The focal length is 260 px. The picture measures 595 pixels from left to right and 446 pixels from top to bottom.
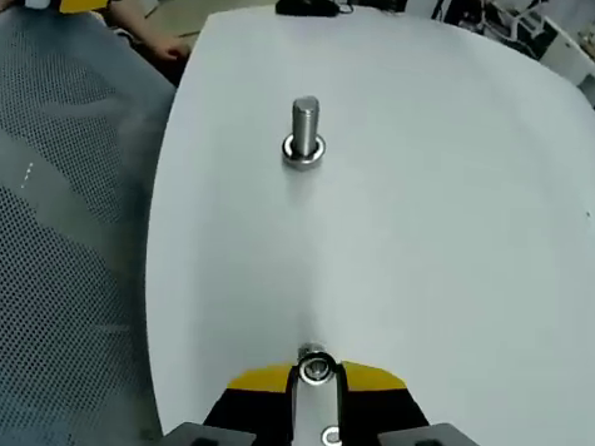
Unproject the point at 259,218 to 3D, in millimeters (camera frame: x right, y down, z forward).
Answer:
(-31, -4, 218)

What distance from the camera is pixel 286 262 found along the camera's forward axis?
204mm

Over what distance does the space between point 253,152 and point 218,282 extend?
0.125 metres

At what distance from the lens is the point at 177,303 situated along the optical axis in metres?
0.191

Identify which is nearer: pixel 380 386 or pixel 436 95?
pixel 380 386

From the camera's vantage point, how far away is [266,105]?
270 millimetres

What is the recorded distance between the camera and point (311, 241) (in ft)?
0.693

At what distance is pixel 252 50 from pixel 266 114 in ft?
0.487

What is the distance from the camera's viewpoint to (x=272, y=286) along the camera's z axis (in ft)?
0.647

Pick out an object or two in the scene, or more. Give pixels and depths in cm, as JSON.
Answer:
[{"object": "stud", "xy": [305, 120], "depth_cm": 18.6}, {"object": "small washer", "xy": [316, 368], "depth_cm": 11.7}]

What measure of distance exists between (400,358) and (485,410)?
115 mm

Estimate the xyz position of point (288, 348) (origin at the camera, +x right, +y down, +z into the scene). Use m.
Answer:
(-0.007, 0.092, 0.179)

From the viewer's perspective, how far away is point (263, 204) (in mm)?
223

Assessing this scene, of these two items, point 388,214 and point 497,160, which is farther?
point 497,160

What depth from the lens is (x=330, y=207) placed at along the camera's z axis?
0.223m

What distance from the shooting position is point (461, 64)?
337mm

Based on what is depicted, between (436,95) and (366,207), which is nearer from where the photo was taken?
(366,207)

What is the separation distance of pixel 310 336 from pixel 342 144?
0.580 feet
